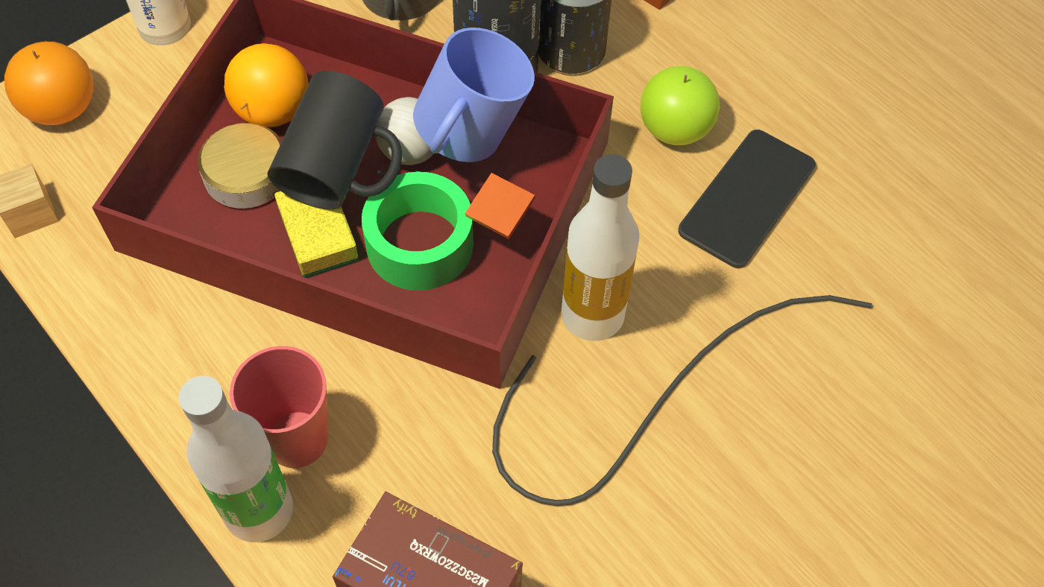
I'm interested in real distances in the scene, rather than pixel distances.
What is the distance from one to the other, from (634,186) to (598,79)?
142mm

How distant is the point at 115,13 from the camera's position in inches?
88.54

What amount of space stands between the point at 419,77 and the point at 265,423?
41.1 cm

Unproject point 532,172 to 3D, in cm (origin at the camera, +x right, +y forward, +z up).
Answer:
(1.1, 121.6, 12.2)

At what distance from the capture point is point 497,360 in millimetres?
1050

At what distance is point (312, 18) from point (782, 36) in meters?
0.50

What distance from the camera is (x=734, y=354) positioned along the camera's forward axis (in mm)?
1121

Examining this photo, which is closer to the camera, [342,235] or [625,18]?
[342,235]

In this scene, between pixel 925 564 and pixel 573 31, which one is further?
pixel 573 31

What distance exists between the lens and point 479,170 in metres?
1.22

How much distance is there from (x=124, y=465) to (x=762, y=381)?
108.8 cm

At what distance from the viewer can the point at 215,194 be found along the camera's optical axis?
3.853 ft

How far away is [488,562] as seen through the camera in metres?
0.95

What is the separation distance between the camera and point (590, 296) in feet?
3.46

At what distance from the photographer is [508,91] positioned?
117.0 centimetres

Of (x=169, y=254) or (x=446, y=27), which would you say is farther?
(x=446, y=27)

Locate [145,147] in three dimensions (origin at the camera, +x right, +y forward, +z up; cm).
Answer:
(-35.8, 114.6, 13.8)
